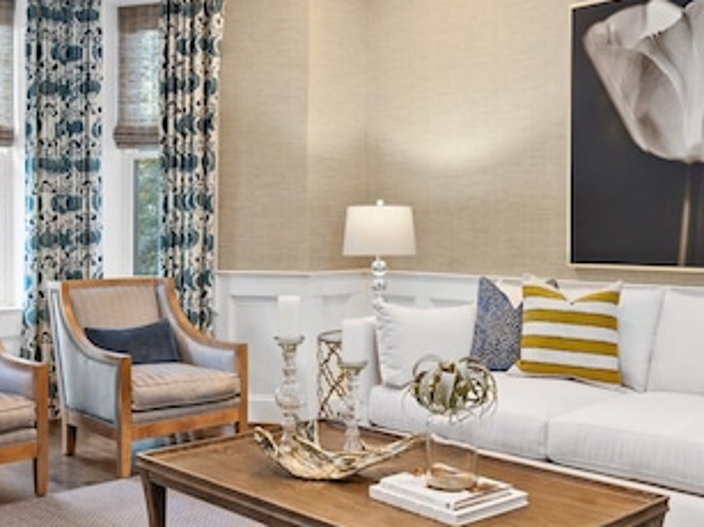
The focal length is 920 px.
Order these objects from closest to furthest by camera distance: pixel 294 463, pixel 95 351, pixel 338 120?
pixel 294 463 → pixel 95 351 → pixel 338 120

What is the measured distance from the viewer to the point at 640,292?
156 inches

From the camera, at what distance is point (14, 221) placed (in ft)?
19.4

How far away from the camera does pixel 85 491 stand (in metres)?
4.33

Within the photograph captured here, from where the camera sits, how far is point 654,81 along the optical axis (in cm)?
420

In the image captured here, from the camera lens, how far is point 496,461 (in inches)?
113

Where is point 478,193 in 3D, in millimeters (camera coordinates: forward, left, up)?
(5097, -709, 391)

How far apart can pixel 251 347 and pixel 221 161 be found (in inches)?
45.3

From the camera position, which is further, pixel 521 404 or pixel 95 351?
pixel 95 351

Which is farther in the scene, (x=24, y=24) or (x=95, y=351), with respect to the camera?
(x=24, y=24)

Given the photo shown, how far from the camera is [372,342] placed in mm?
4236

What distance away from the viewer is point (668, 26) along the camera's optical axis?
13.6 feet

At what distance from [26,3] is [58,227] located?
55.2 inches

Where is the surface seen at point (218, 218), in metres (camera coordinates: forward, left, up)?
(5.73, 0.81, 0.28)

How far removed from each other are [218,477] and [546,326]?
70.1 inches

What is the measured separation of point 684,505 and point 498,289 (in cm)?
160

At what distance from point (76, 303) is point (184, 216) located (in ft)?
2.84

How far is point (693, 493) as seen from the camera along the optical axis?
9.82 feet

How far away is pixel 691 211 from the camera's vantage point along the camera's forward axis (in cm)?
408

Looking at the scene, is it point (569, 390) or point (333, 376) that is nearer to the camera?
point (569, 390)

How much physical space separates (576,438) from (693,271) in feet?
3.98

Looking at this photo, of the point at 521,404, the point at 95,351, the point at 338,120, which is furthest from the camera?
the point at 338,120

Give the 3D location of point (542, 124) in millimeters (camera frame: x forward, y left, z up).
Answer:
(4742, -999, 727)
